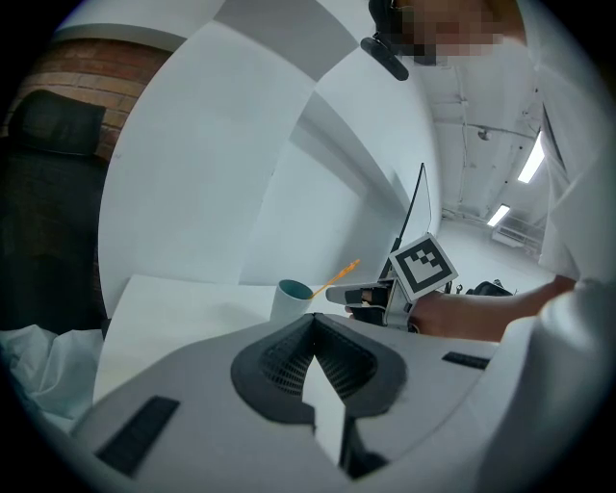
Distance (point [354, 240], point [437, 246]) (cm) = 94.1
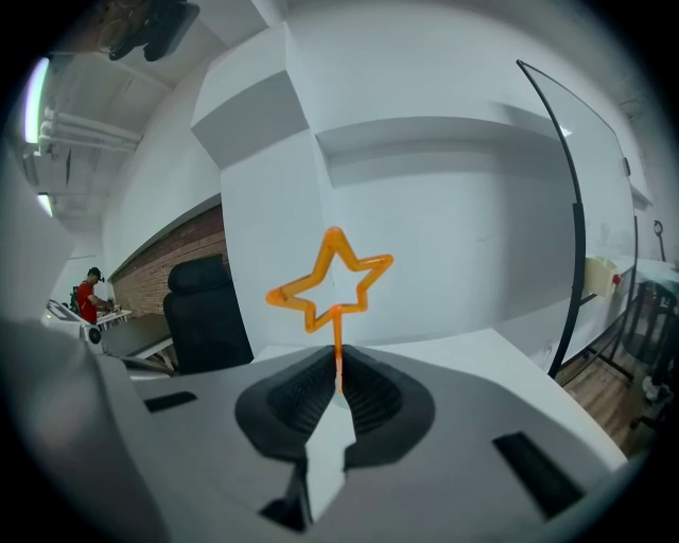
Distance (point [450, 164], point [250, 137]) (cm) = 74.6
